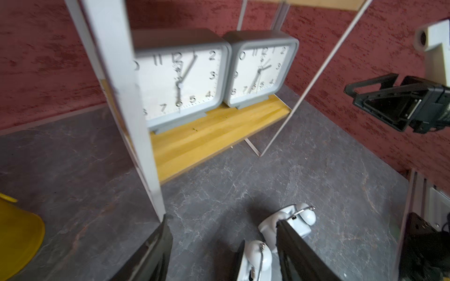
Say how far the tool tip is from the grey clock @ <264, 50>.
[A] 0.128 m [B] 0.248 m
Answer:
B
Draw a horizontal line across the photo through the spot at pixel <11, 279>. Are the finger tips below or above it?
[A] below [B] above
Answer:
B
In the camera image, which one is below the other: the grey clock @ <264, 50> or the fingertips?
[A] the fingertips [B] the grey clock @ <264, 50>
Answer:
A
